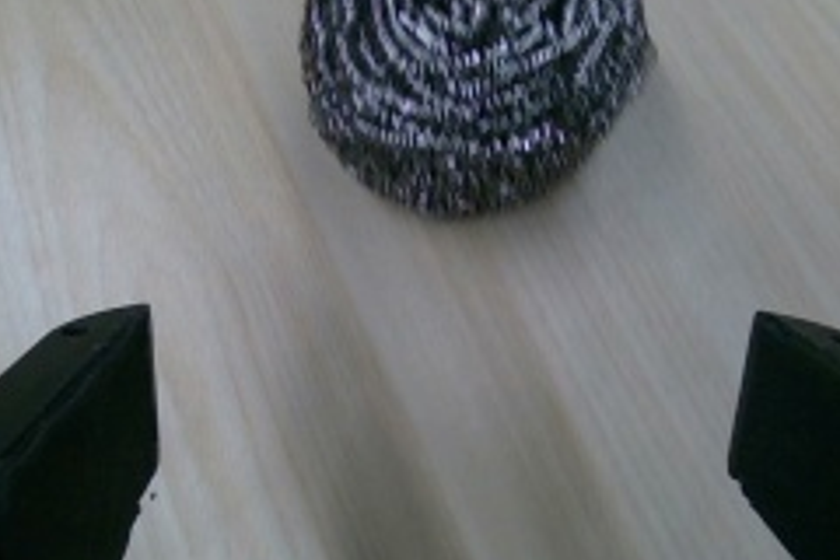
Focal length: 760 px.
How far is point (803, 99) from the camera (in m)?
0.151
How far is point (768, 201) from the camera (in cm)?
14.7
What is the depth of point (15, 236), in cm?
15.4
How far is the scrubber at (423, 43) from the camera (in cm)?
12.0
